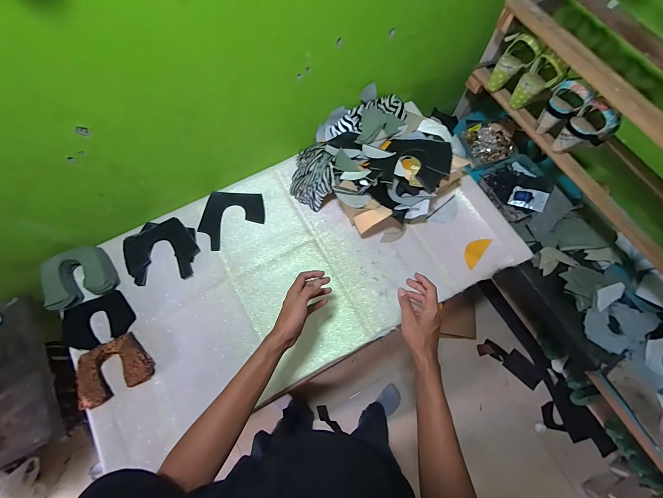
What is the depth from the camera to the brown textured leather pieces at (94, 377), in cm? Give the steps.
Edges: (77, 396), (152, 357)
Physical size across the line of sight ~ 20.6 cm
Size in the image = sqrt((152 - 77)**2 + (396 - 357)**2) = 85 px
Focal length ~ 300 px
Distance = focal length * physical size / size in the image = 300 * 20.6 / 85 = 72.7 cm
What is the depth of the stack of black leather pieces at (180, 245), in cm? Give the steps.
Edges: (124, 258), (198, 245)
Physical size across the line of sight ~ 21.2 cm
Size in the image = sqrt((198 - 124)**2 + (258 - 245)**2) = 75 px
Distance = focal length * physical size / size in the image = 300 * 21.2 / 75 = 84.8 cm
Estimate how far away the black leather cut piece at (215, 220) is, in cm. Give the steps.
Edges: (200, 221), (265, 221)
Physical size across the line of sight ~ 19.3 cm
Size in the image = 265 - 200 = 65 px
Distance = focal length * physical size / size in the image = 300 * 19.3 / 65 = 89.1 cm
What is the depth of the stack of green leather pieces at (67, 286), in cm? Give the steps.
Edges: (42, 291), (112, 262)
Physical size across the line of sight ~ 20.0 cm
Size in the image = sqrt((112 - 42)**2 + (291 - 262)**2) = 76 px
Distance = focal length * physical size / size in the image = 300 * 20.0 / 76 = 78.9 cm
